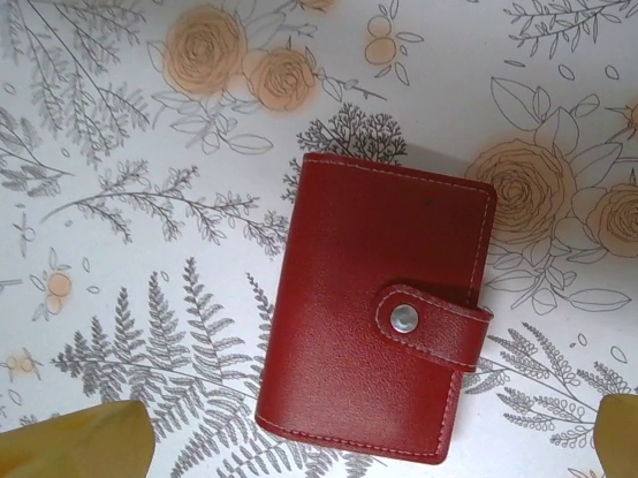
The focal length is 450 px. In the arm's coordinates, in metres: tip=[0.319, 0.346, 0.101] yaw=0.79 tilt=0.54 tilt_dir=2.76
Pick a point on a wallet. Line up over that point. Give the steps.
Wallet: pixel (379, 327)
Where the gripper would land: (413, 359)
Offset right in the image ≈ -0.011 m
Offset up in the image ≈ 0.011 m
Image right, in the arm's axes = (cos(yaw), sin(yaw)) = (cos(0.79), sin(0.79)) = (0.704, 0.710)
Image up, in the arm's axes = (-sin(yaw), cos(yaw)) = (-0.710, 0.704)
Move = offset right · image right + offset up · image up = -0.011 · (0.704, 0.710) + 0.011 · (-0.710, 0.704) = (-0.016, 0.000) m
Goal = tip + move = (0.319, 0.346) + (-0.016, 0.000) = (0.303, 0.346) m
Distance to move = √((-0.016)² + 0.000²) = 0.016 m
Lined up before the move (within 0.02 m)? 0.016 < 0.02, so yes
